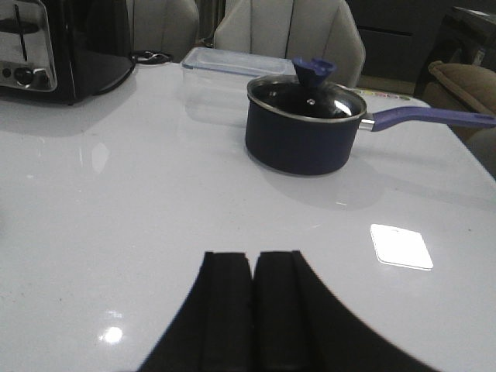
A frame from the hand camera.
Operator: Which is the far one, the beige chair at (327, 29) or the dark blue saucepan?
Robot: beige chair
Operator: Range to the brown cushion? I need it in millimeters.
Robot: 1365
